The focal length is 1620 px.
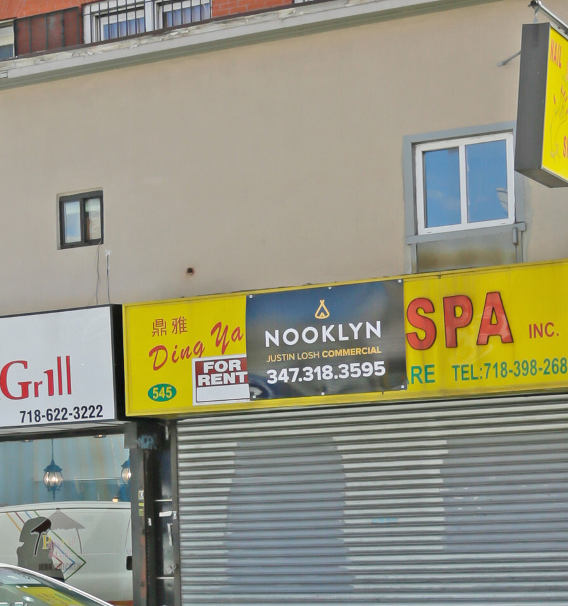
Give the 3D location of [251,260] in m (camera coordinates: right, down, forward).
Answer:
(-0.33, -0.44, 16.54)

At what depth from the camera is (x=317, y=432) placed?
1621cm

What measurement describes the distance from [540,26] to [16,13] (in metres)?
9.59

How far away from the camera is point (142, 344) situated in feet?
54.7

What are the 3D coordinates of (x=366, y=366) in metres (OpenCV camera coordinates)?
(0.77, 0.59, 15.35)

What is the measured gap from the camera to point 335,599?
1602 cm

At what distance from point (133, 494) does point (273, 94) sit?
440cm

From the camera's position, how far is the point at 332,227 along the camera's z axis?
16.1 m

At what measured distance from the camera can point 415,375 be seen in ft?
49.7

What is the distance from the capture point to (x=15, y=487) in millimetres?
18292

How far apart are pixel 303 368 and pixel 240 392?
0.77 m

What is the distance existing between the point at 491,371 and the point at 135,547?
448 centimetres

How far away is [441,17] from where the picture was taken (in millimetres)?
15765

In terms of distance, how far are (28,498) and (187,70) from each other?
510cm

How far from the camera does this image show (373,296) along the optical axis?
15397 mm

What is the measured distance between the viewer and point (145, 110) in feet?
56.7

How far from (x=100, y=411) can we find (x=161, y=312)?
4.04 ft

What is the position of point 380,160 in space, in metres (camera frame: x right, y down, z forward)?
(0.94, -1.40, 15.95)
